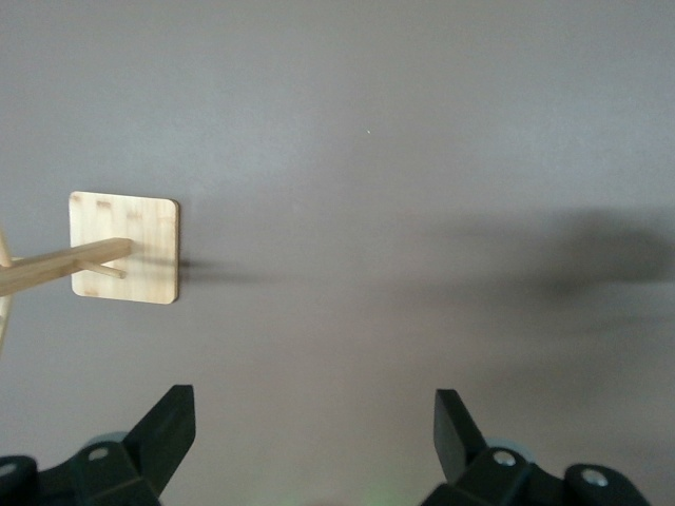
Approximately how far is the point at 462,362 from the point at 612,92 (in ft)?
1.450

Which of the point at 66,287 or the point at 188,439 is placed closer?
the point at 188,439

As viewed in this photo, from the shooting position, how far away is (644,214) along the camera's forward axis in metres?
0.590

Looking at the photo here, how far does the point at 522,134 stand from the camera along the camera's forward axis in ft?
1.889

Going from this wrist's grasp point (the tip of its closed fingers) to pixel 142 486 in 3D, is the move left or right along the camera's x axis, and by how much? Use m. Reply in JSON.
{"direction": "left", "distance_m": 0.033}

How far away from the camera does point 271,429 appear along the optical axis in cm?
66.9

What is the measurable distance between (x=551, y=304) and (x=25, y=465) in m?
0.653

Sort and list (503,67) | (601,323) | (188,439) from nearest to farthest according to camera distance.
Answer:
1. (188,439)
2. (503,67)
3. (601,323)

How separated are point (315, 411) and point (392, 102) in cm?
48.9

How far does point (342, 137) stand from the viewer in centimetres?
58.4

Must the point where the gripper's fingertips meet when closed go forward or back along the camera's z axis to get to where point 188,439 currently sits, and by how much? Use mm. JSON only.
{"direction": "back", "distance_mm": 18}

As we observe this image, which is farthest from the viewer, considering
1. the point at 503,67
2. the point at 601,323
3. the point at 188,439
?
the point at 601,323

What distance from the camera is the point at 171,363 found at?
654 millimetres

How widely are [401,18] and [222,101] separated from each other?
0.274 m

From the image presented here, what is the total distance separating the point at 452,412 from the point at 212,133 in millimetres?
557

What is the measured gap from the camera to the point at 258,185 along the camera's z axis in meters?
0.599

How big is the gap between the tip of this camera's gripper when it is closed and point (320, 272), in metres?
0.458

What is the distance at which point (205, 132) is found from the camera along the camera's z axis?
0.588 metres

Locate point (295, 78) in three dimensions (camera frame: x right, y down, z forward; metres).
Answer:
(-0.063, -0.251, 0.572)

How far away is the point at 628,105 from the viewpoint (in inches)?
22.25

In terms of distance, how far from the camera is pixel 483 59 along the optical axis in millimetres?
560

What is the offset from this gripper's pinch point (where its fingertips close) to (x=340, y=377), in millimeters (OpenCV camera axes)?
(9, 129, 485)

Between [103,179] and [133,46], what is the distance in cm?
19.4

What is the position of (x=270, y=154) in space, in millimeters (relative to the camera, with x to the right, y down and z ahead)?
(-102, -149, 591)

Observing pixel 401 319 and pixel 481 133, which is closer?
pixel 481 133

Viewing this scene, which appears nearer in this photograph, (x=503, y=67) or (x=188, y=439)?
(x=188, y=439)

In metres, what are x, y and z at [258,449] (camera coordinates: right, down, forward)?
(-0.136, 0.320, 0.676)
